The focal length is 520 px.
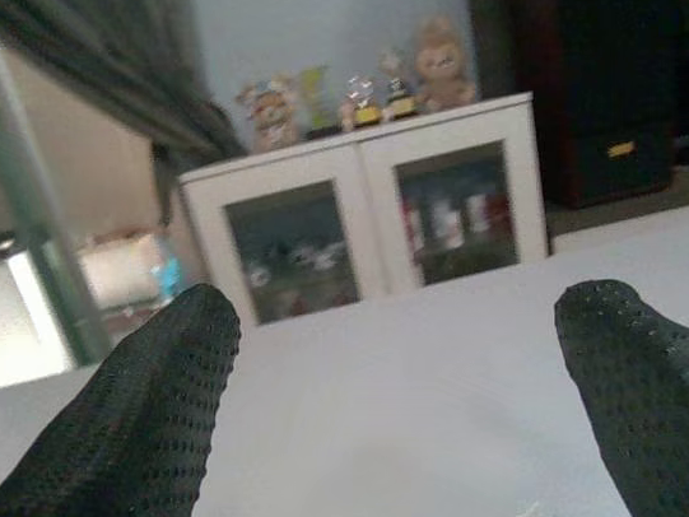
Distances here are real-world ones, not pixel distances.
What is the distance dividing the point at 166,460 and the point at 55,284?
4.146 ft

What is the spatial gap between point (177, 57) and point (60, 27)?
0.223m

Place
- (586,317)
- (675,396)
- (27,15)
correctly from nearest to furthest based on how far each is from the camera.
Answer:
(675,396) → (586,317) → (27,15)

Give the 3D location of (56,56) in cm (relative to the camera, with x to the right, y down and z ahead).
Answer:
(-57.6, -40.4, 104.9)

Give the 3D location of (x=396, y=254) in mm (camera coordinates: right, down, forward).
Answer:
(104, -8, 1023)

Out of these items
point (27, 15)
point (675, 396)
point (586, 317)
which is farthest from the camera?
point (27, 15)

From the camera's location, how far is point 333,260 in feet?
3.438

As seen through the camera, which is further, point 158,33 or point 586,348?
point 158,33

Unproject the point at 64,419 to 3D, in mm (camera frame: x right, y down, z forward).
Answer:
(-35, 20, 63)

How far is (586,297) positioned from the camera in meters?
0.089

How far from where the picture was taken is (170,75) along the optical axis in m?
1.078

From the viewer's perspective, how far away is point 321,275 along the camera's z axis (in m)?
1.052

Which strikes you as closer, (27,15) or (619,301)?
(619,301)

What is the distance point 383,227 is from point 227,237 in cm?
29.9

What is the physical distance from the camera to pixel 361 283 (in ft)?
3.373

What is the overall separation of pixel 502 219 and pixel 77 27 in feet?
3.053

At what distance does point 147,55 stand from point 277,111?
0.281 metres

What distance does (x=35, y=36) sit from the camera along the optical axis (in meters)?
1.036

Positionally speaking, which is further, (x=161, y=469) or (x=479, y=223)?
(x=479, y=223)

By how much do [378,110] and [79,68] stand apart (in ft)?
2.034

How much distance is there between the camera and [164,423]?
69 millimetres

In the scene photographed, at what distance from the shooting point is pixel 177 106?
3.621 feet

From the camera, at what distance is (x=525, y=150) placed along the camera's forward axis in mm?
986
